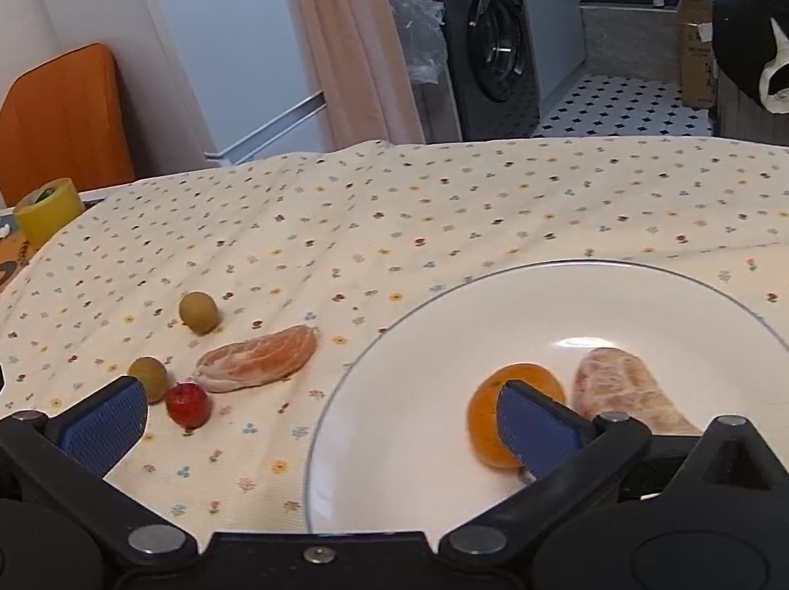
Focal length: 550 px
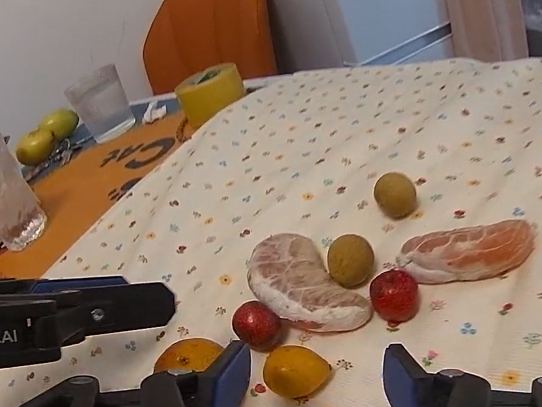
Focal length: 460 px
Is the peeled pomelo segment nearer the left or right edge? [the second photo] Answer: right
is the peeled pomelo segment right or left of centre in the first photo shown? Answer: left
